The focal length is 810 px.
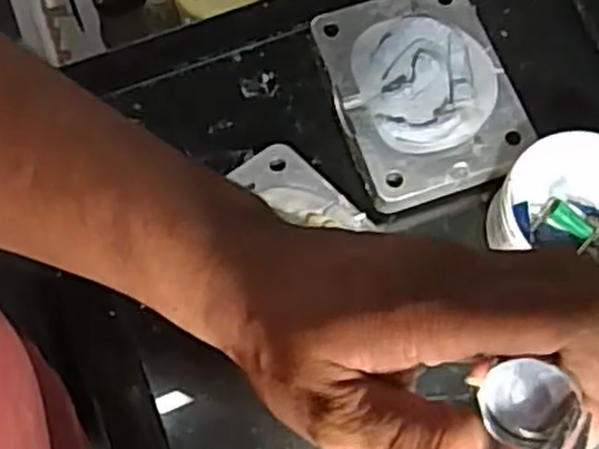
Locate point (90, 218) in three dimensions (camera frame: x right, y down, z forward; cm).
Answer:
(-7.3, -0.2, 28.3)

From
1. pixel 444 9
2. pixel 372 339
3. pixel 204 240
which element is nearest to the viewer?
pixel 372 339

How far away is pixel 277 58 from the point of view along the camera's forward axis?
56.4cm

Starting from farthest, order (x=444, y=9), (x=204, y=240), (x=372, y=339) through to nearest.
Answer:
(x=444, y=9), (x=204, y=240), (x=372, y=339)

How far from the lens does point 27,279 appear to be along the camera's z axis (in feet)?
1.664

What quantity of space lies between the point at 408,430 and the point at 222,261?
3.43 inches

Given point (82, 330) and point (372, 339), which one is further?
point (82, 330)

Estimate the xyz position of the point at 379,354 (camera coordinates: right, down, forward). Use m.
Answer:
(0.023, 0.037, 0.233)

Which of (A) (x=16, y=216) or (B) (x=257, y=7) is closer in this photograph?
(A) (x=16, y=216)

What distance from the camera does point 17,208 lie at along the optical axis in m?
0.289

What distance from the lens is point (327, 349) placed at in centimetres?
23.8

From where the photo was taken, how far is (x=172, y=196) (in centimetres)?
29.2

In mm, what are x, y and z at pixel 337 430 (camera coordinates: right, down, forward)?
(11, 60, 238)

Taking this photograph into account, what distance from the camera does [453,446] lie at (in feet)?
0.712

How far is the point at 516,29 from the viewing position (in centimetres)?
57.8

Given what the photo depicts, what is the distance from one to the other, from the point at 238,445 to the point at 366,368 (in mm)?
270

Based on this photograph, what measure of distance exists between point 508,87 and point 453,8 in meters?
0.069

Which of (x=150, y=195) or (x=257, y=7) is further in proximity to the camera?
(x=257, y=7)

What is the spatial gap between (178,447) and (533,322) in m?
0.323

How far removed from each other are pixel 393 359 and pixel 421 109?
31.6cm

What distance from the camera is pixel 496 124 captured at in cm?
51.2

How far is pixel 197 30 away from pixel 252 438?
0.282m

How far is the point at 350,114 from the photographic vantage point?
1.697 ft
